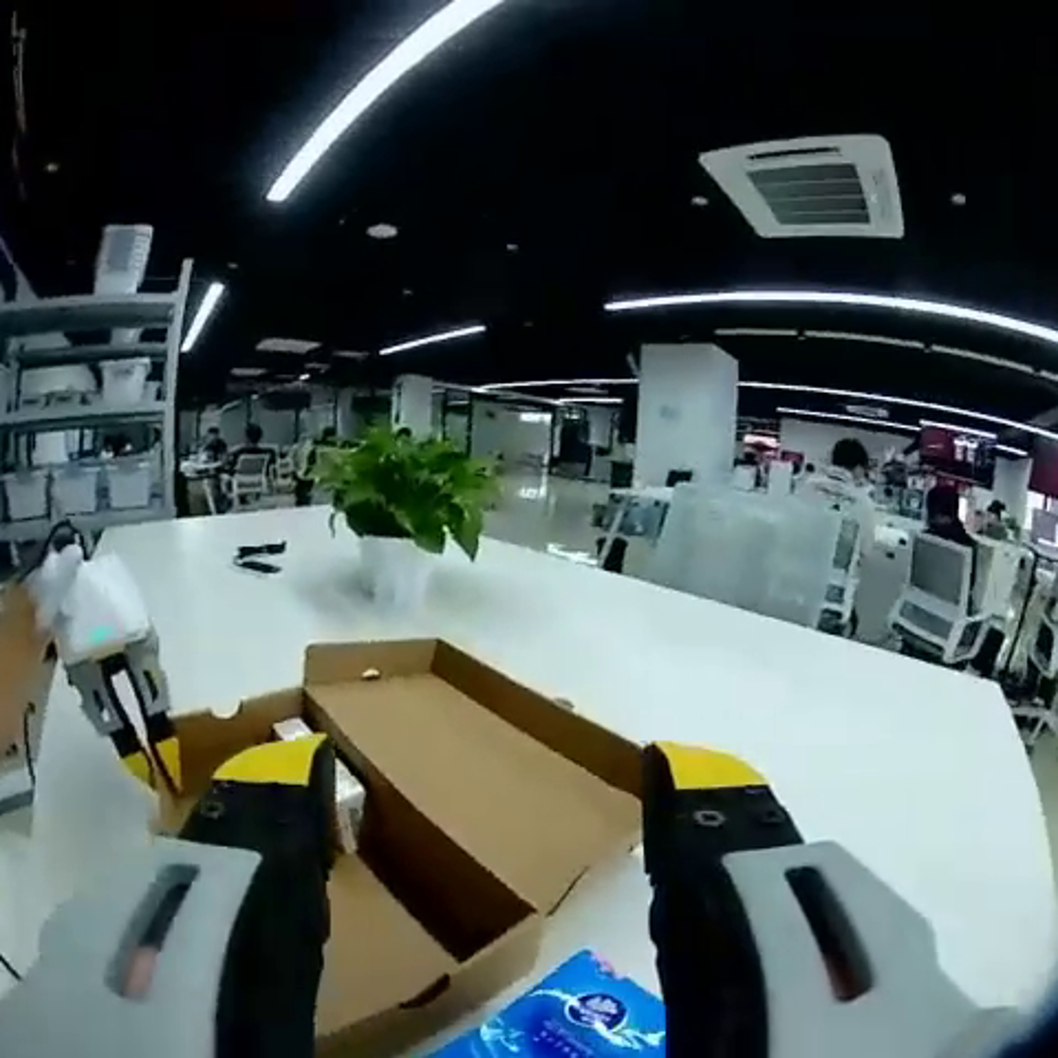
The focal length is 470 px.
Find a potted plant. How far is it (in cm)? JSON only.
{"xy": [404, 503], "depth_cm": 80.9}
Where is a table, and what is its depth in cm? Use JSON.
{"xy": [790, 706], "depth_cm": 49.7}
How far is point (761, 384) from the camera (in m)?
4.320
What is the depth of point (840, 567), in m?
1.687
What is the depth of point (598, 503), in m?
5.012
